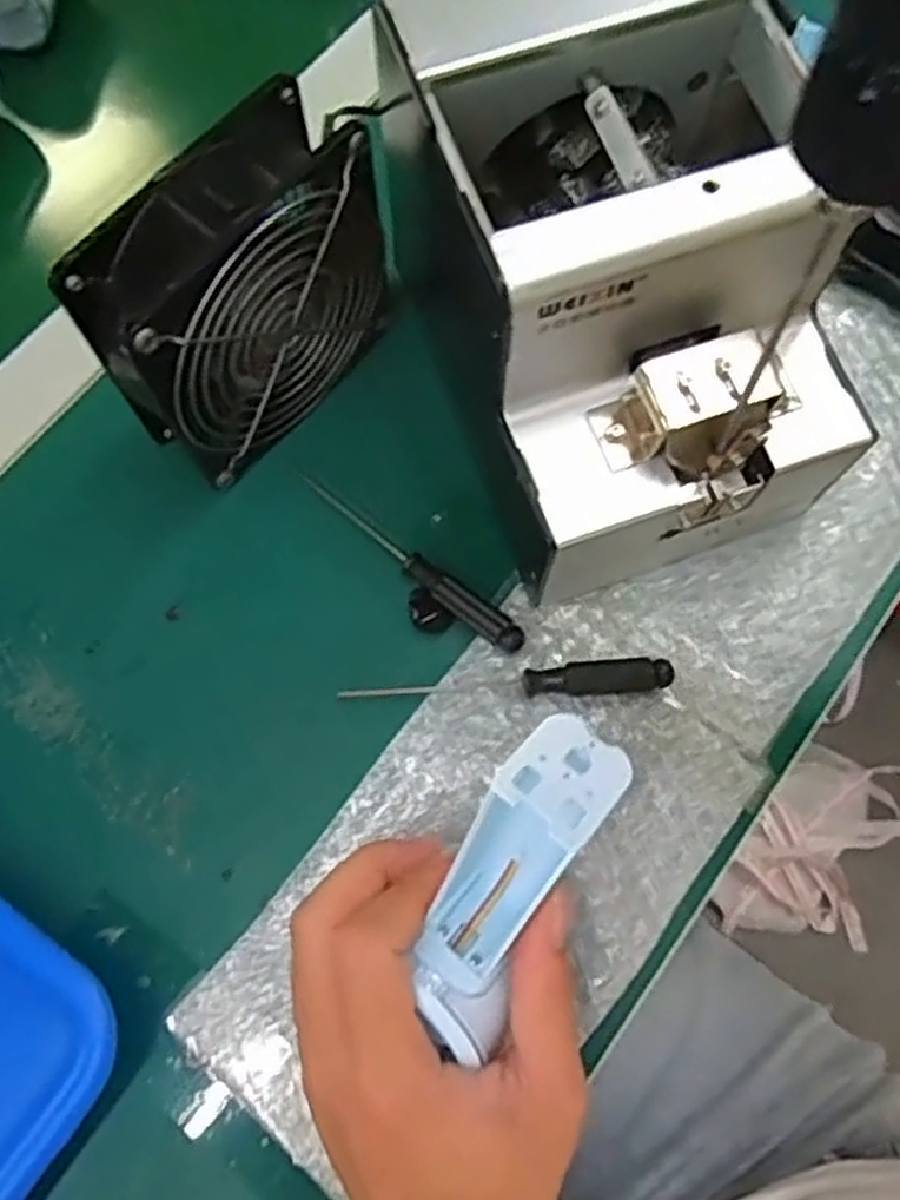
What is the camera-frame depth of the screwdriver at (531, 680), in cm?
36.0
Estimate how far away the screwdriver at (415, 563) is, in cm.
38.0
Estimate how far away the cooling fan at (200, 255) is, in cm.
35.7
